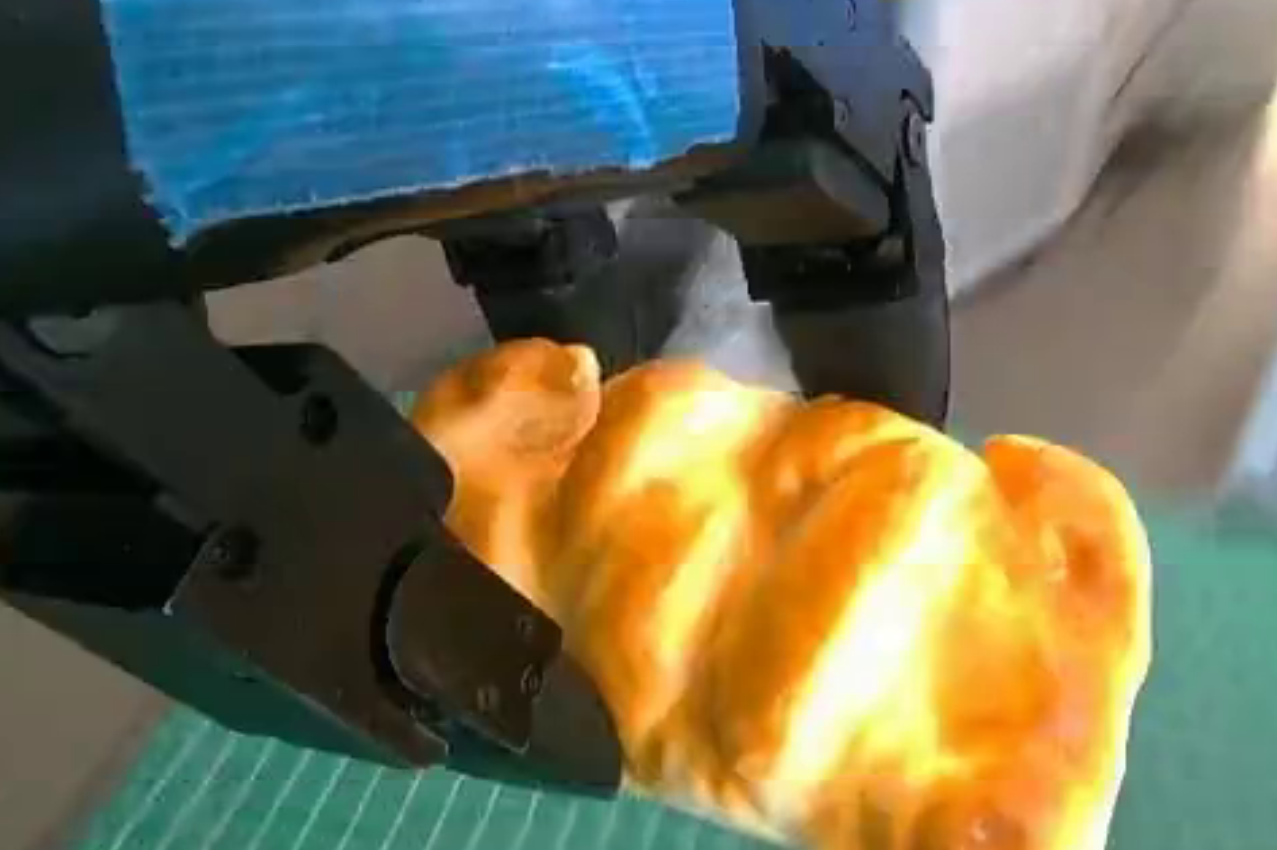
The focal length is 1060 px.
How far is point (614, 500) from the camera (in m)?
0.116
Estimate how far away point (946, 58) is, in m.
1.033
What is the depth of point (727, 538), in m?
0.114
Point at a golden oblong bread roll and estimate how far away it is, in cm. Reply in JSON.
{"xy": [859, 735], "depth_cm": 10.5}
